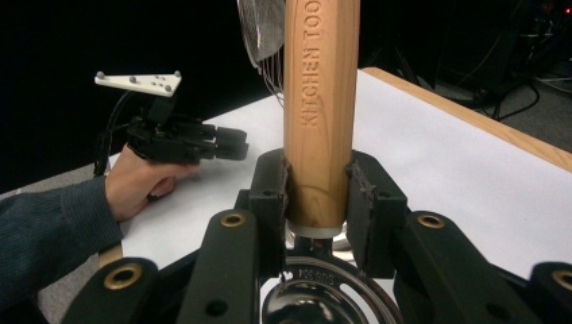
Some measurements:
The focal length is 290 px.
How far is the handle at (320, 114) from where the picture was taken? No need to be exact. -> Around 9 cm.
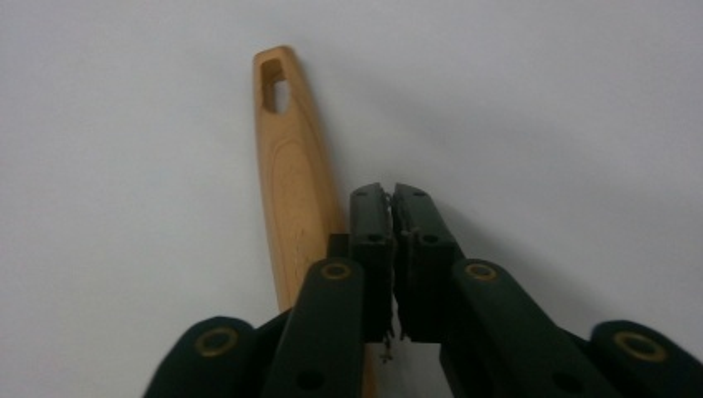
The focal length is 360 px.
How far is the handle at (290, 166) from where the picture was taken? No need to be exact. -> Around 10 cm.
